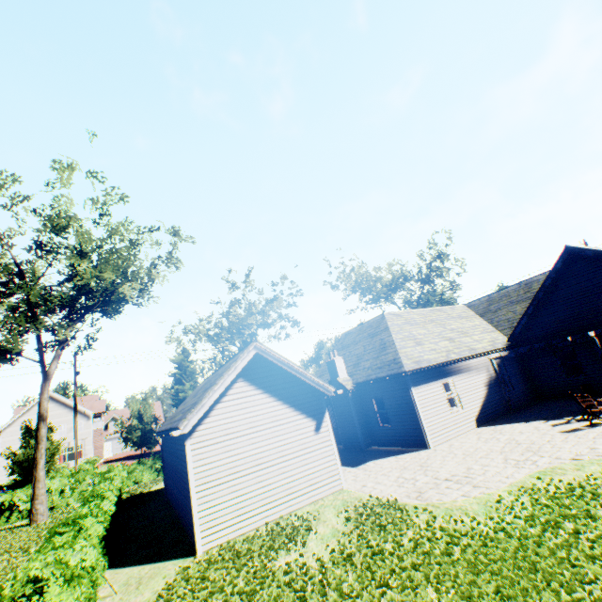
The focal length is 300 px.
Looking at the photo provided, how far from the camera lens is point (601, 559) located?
185 inches

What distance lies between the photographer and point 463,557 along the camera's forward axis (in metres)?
5.55

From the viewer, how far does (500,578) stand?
4.79 m

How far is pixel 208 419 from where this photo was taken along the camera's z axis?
9.80m

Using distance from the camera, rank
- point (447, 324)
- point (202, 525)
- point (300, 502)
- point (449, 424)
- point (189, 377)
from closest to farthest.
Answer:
point (202, 525), point (300, 502), point (449, 424), point (447, 324), point (189, 377)

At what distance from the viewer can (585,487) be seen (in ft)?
22.9

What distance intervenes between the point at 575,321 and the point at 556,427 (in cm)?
783

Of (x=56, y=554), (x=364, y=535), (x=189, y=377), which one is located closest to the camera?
(x=56, y=554)

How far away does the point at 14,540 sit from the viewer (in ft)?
44.8

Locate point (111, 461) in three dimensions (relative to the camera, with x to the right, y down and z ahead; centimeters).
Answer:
(-2717, 2299, 4316)

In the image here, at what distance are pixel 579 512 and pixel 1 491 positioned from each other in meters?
43.0

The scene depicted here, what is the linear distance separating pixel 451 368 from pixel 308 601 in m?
13.3

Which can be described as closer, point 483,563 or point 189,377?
point 483,563

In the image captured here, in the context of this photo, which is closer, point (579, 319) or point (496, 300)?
point (579, 319)

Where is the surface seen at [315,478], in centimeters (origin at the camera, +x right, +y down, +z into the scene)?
(52, 627, 1065)

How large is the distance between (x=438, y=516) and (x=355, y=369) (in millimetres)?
11541

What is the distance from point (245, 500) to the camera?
9.41 metres

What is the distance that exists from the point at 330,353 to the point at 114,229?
1797 cm

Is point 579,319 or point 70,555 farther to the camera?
point 579,319

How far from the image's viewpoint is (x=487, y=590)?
4613 millimetres

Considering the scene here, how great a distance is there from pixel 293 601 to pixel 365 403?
12.1m

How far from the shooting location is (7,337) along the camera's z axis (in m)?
18.9

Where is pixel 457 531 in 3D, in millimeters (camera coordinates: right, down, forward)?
(3350, 4939, 6438)
